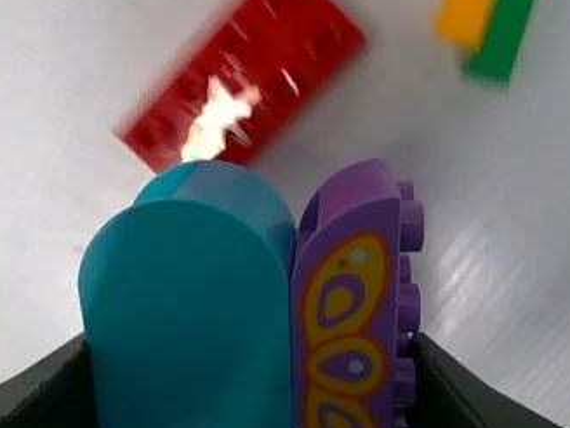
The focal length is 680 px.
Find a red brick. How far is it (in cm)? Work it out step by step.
Location: (245, 61)
Endpoints: (198, 44), (289, 125)
Apparent span = √((289 - 198)² + (125 - 44)²) = 122 px
Real span ≈ 3.1 cm
Depth = focal length · real span / apparent span = 680 · 3.1 / 122 = 17.3 cm
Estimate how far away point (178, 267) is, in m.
0.125
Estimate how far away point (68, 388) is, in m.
0.116
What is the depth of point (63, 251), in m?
0.210
